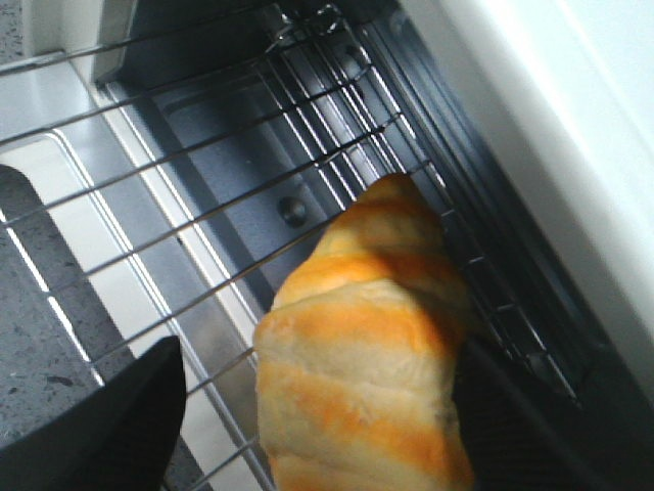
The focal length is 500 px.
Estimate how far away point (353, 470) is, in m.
0.13
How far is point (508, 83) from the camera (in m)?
0.07
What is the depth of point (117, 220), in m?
0.19
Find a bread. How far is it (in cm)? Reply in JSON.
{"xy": [368, 349], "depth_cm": 13.0}
